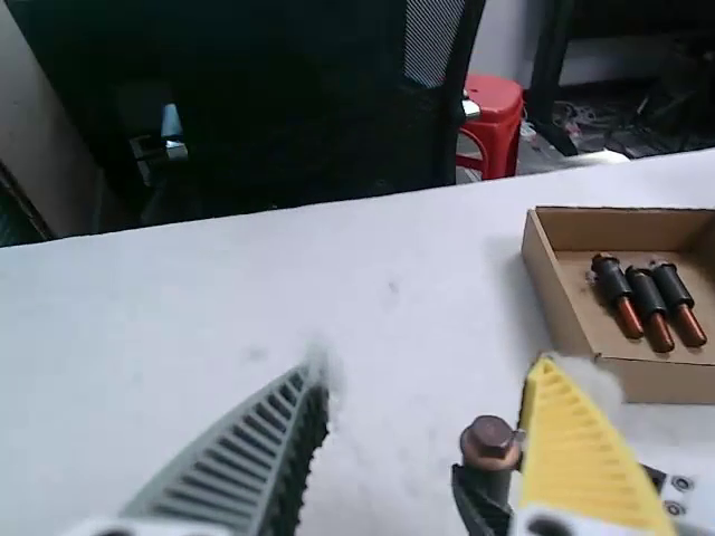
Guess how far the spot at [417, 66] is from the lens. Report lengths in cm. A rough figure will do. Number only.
74
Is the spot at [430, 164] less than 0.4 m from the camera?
Nope
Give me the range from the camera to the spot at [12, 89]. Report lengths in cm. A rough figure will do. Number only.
115
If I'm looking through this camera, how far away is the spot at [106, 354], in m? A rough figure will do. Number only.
0.34
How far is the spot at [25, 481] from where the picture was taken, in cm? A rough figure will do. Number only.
27
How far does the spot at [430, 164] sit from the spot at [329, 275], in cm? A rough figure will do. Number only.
50
